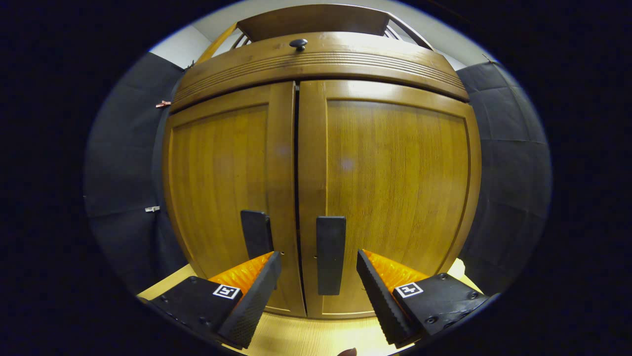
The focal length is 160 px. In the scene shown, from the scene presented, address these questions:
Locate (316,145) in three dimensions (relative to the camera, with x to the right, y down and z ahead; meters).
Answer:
(0.000, -0.046, 0.173)

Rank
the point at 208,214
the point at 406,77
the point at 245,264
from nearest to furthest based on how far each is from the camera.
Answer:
the point at 245,264 → the point at 406,77 → the point at 208,214

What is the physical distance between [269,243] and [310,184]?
0.301 ft

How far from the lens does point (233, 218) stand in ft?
0.646

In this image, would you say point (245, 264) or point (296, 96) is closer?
point (245, 264)

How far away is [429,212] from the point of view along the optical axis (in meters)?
0.170

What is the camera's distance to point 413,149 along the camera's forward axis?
162 millimetres

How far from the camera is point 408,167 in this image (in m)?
0.166

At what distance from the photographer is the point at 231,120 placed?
0.179 metres

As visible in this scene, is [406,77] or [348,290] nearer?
[406,77]

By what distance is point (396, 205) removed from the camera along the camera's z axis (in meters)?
0.174

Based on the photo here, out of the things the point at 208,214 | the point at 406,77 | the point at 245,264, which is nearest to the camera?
the point at 245,264

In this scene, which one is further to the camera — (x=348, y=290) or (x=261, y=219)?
(x=348, y=290)

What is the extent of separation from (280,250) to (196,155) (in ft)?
0.681

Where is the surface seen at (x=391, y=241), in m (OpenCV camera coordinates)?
(0.100, 0.090, 0.182)

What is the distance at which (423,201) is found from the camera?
0.169m

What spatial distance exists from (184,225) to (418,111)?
43.8cm

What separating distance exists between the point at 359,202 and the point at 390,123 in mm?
112

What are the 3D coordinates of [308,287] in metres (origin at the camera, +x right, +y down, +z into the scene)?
(-0.014, 0.197, 0.208)

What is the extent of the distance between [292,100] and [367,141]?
0.347 ft

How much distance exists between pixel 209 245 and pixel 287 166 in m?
0.219

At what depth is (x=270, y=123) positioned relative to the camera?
0.570 feet

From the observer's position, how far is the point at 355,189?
0.581 feet
